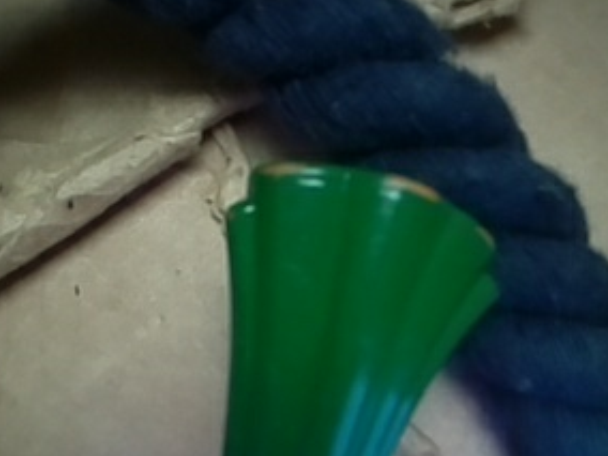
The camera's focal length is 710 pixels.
[request] Distance of the surface at (58,185) from the lens? (in mm)
[reply] 80 mm
[request] How far away from the viewer does the surface at (206,191) sit? (in mm)
[reply] 82 mm
[request] Quick one: depth of the surface at (551,56)? (in mm)
[reply] 87 mm
